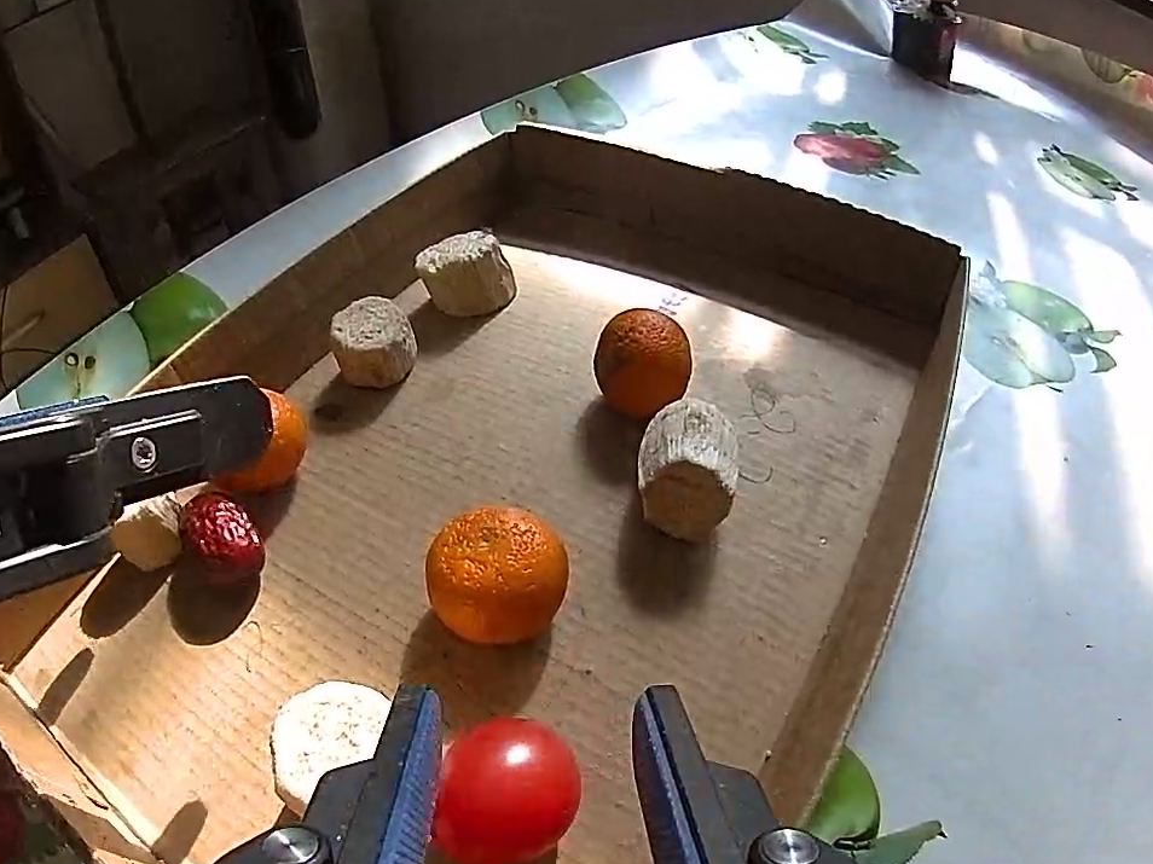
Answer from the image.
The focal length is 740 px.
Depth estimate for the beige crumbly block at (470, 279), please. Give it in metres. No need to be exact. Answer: 0.26 m
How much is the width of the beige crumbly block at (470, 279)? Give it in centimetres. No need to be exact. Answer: 3 cm
